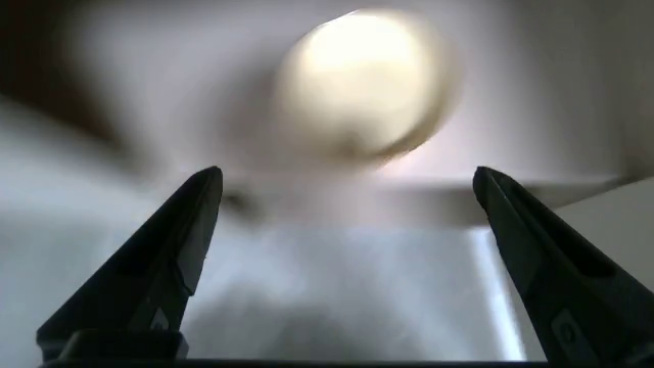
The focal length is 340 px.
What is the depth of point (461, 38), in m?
0.303
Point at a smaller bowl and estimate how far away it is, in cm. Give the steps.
Location: (364, 83)
Endpoints: (292, 124), (445, 48)
Span in pixels = √((445 - 292)² + (124 - 48)²) = 171 px
Real span ≈ 15.6 cm
Distance = focal length · real span / span in pixels = 340 · 15.6 / 171 = 31.0 cm
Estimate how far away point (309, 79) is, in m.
0.324
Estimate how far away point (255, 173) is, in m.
0.309
